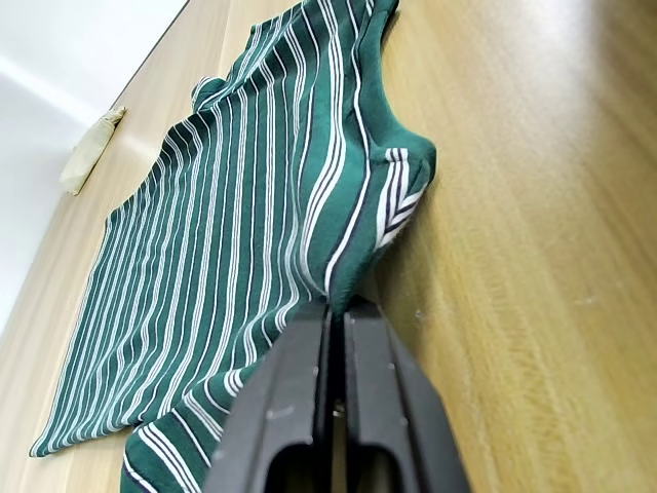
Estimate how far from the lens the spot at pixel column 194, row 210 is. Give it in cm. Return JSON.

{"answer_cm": 23.7}

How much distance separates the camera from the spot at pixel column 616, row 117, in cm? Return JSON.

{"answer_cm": 9.3}

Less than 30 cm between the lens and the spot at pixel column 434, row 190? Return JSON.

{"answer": true}

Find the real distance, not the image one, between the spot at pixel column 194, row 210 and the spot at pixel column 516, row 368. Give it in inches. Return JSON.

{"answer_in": 9.0}

